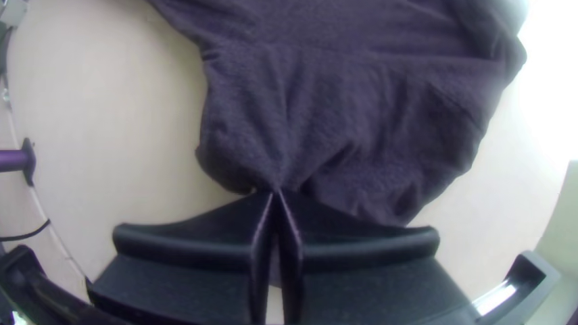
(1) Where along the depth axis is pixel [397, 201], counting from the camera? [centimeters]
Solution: About 14.5 cm.
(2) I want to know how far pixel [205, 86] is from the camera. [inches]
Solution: Pixel [205, 86] sits about 6.0 in away.
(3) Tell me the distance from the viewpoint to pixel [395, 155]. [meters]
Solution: Approximately 0.146 m.
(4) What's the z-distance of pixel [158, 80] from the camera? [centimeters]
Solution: Close to 15.1 cm.
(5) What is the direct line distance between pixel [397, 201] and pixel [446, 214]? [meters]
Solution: They're about 0.068 m apart.
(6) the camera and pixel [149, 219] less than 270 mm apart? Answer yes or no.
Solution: yes
